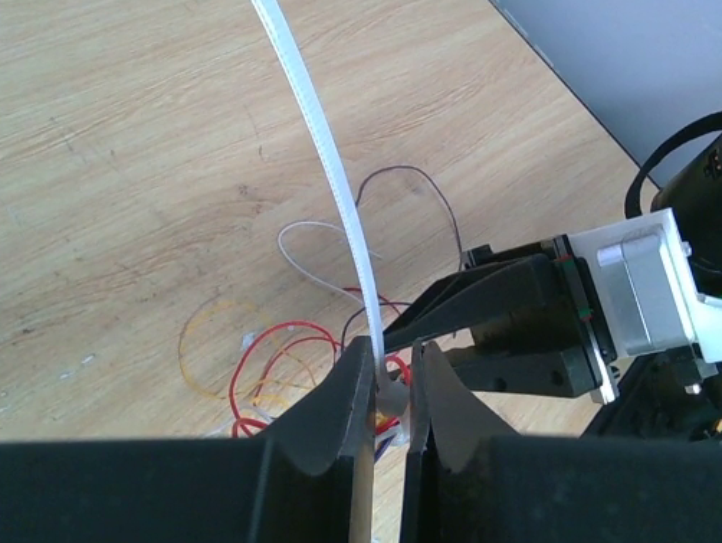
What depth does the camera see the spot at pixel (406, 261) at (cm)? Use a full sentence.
The image puts the spot at pixel (406, 261) at a depth of 50.8 centimeters.
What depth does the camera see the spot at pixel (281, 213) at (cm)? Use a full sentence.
The image puts the spot at pixel (281, 213) at a depth of 48.3 centimeters.
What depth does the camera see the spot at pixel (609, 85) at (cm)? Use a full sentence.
The image puts the spot at pixel (609, 85) at a depth of 73.9 centimeters.
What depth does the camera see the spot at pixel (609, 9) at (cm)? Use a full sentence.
The image puts the spot at pixel (609, 9) at a depth of 69.1 centimeters.
